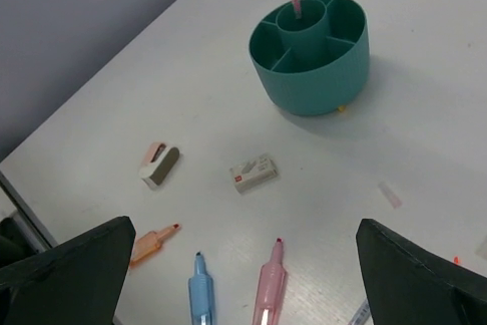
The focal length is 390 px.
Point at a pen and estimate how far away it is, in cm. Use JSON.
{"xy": [201, 284], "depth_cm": 44.2}
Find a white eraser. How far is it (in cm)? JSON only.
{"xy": [248, 175], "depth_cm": 49.7}
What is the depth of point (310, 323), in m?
0.393
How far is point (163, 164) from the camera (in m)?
0.548
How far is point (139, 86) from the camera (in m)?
0.695
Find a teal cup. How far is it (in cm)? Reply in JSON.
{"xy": [311, 59], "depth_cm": 48.6}
